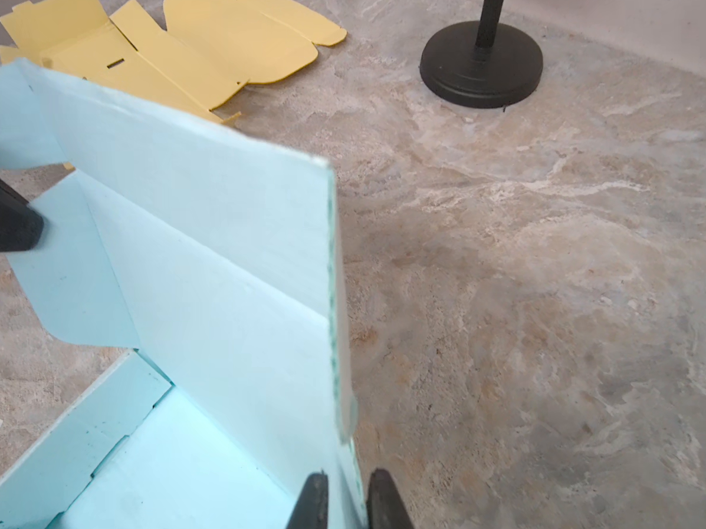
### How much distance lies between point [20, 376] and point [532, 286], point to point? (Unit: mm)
353 mm.

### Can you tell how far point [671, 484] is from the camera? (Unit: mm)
217 mm.

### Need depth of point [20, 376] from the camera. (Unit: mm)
259 mm.

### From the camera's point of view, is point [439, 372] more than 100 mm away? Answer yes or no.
Yes.

